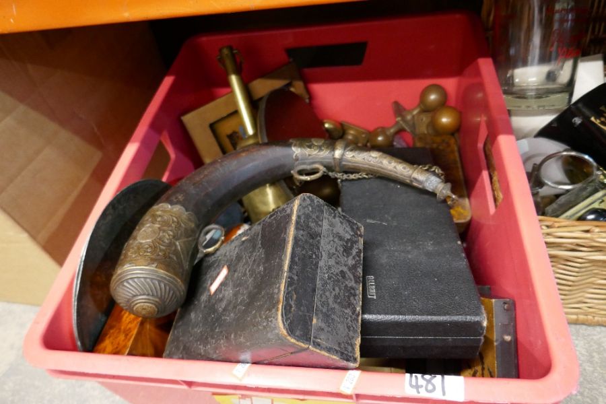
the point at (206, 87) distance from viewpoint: 86.7 centimeters
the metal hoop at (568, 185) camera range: 61.0 centimeters
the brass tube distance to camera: 76.3 centimeters
